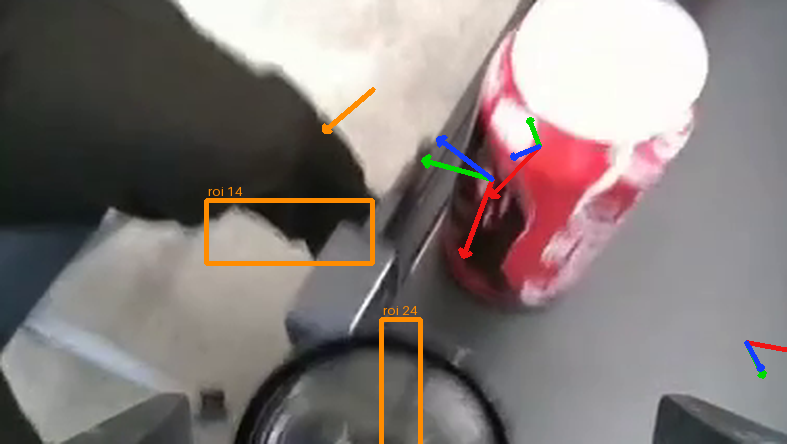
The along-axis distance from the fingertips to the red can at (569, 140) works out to 4 in.
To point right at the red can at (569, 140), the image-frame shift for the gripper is up.
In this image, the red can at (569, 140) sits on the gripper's right.
